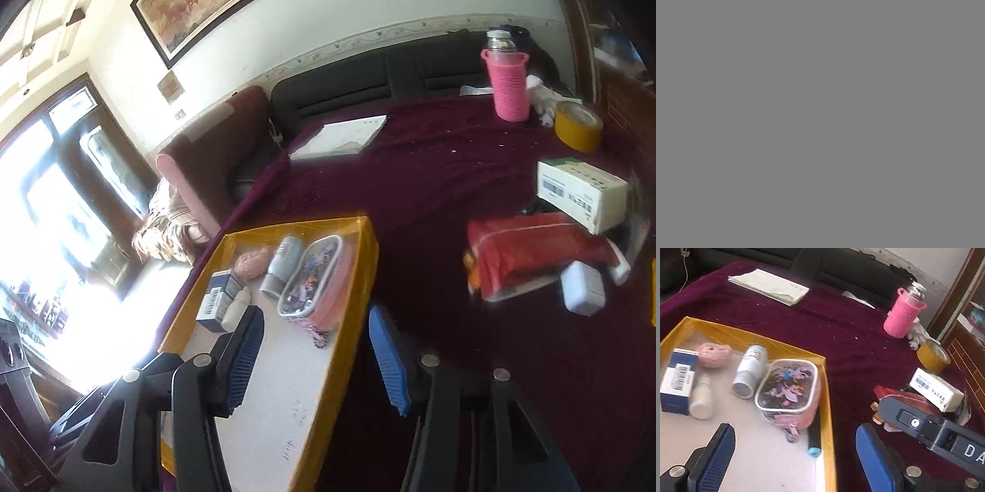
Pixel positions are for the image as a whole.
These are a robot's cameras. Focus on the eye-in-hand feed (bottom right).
Which is further off, the small white bottle at (702, 397) or the pink-sleeved bottle at (904, 314)?
the pink-sleeved bottle
Let me check the distance from the white carton at (936, 391) to the small white bottle at (702, 397).
around 38.2 centimeters
Determine the physical width of the grey-white cylinder bottle at (749, 371).
around 3.5 centimeters
The white carton at (936, 391) or the grey-white cylinder bottle at (749, 371): which one is farther away from the camera?
the white carton
